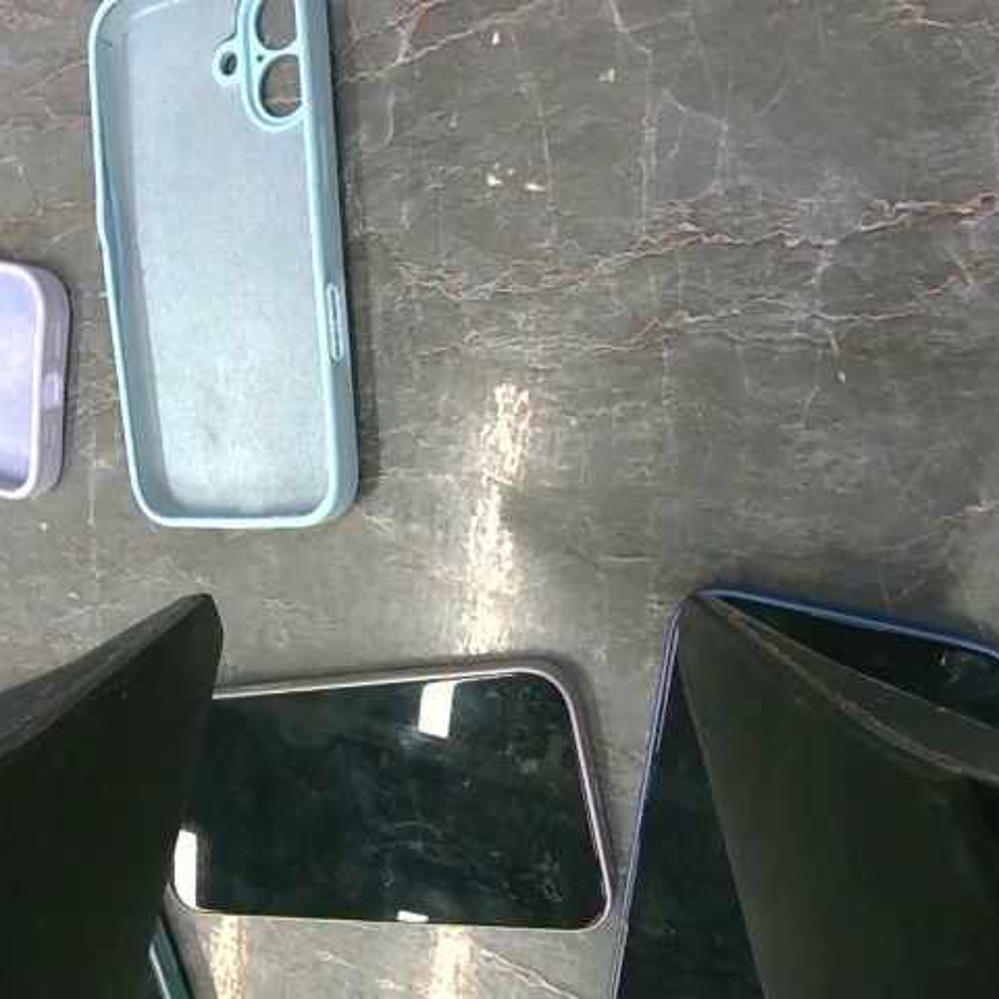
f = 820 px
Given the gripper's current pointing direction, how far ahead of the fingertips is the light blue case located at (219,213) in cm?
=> 12.8 cm.
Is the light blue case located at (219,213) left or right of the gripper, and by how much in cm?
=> Left 6.4 cm.
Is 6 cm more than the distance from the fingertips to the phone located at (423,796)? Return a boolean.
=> False
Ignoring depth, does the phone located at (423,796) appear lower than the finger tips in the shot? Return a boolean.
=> True.
